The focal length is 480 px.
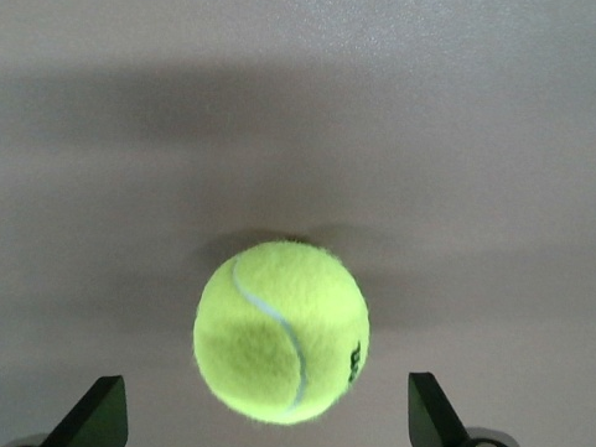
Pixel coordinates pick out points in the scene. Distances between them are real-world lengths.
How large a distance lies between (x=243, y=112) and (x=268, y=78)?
0.054ft

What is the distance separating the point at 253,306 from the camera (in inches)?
6.54

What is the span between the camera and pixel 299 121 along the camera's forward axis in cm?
19.1

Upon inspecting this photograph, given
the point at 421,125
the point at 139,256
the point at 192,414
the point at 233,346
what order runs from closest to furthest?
1. the point at 233,346
2. the point at 421,125
3. the point at 139,256
4. the point at 192,414

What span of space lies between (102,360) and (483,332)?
18.0cm

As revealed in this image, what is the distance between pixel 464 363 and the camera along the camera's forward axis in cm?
22.8

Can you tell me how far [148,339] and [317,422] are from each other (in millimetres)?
93

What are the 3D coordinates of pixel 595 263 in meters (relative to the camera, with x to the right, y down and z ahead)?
(0.131, 0.017, 0.210)

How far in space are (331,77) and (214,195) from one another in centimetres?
6.8

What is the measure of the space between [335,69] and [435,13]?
0.140 ft

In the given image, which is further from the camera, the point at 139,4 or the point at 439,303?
the point at 439,303

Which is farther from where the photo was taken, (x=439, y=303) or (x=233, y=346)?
(x=439, y=303)

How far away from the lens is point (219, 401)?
23.7 centimetres

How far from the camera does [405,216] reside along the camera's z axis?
204 millimetres

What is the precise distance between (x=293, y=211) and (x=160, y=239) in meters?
0.059

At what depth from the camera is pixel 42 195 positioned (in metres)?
0.202

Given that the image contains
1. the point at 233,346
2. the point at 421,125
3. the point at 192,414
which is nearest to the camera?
the point at 233,346

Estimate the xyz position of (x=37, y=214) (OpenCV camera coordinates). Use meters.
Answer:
(-0.112, -0.004, 0.205)

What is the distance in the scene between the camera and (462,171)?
0.646ft

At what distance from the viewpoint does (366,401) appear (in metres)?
0.237

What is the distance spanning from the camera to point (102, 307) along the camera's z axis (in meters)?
0.220

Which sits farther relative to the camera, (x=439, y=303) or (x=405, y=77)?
(x=439, y=303)

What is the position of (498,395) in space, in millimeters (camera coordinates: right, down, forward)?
(98, 84, 234)
